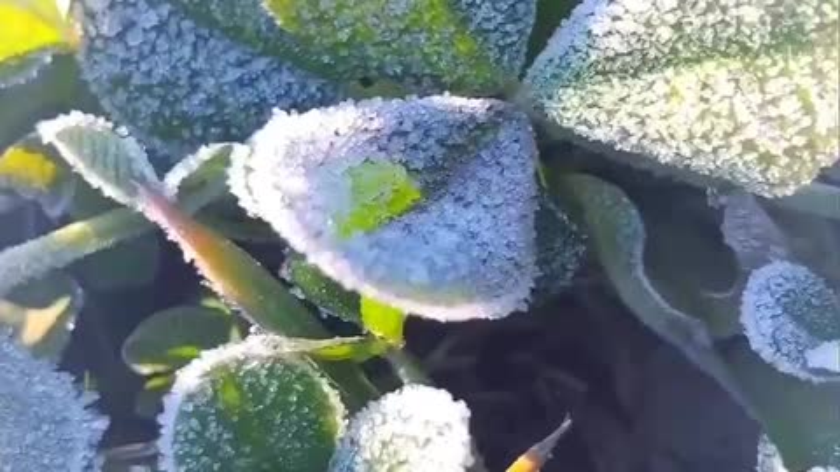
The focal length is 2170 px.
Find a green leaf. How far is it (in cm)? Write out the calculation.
Location: (632, 275)
Opposite edges: (571, 175), (746, 406)
Size in pixels = sqrt((746 - 571)**2 + (406 - 175)**2) = 290 px
Actual size ~ 2.1 cm
Distance = focal length * actual size / size in pixels = 2170 * 2.1 / 290 = 15.7 cm
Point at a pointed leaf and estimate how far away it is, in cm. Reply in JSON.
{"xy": [100, 154], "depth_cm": 15.4}
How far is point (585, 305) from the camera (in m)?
0.17
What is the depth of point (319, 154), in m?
0.14
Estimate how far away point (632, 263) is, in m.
0.15
